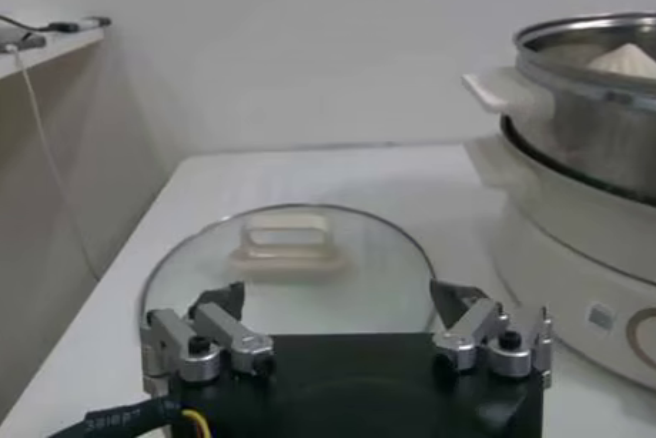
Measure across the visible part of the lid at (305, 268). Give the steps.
Physical span ≈ 28.2 cm
Edge pixels: (156, 268), (431, 268)
Apparent span = 431 - 156 = 275 px
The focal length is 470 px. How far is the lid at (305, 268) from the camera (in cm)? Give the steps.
Distance = focal length · physical span / apparent span = 470 · 28.2 / 275 = 48.2 cm
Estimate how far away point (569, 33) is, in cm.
44.0
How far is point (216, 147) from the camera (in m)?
0.78
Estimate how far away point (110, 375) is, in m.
0.37
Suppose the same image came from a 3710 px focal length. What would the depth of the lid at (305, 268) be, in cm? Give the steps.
Distance = focal length · physical span / apparent span = 3710 · 28.2 / 275 = 380.4 cm
